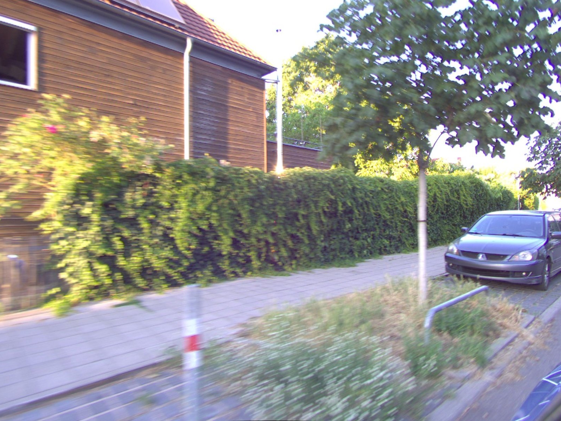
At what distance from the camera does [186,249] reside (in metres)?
6.48

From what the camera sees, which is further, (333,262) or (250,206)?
(333,262)

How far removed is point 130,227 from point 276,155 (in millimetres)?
7203

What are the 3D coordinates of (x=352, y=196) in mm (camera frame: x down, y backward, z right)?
(-359, -9369, 1932)

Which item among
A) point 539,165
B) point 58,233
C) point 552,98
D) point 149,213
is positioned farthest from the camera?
point 539,165

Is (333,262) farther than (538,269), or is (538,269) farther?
(333,262)

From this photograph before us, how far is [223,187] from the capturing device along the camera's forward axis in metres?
6.81

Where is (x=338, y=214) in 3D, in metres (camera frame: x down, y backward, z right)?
(0.11, -9.09, 1.52)

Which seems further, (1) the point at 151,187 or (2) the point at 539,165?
(2) the point at 539,165

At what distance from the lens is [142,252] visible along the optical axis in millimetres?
5798

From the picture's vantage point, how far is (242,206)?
699 cm

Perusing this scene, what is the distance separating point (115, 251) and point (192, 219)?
1.38 meters

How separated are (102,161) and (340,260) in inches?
233

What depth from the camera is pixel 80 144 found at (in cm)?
551

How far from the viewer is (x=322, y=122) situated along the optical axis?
427 centimetres

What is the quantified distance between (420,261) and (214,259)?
5.57m

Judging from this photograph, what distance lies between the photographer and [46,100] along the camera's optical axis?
541 centimetres

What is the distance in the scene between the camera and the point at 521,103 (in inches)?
162

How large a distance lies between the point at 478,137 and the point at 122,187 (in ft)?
17.3

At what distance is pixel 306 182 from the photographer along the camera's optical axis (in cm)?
827

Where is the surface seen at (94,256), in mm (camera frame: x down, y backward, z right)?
(687, -5324, -2870)

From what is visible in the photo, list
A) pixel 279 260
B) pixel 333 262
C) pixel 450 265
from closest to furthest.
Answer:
pixel 450 265
pixel 279 260
pixel 333 262

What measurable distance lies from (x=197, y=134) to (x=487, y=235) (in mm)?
7539
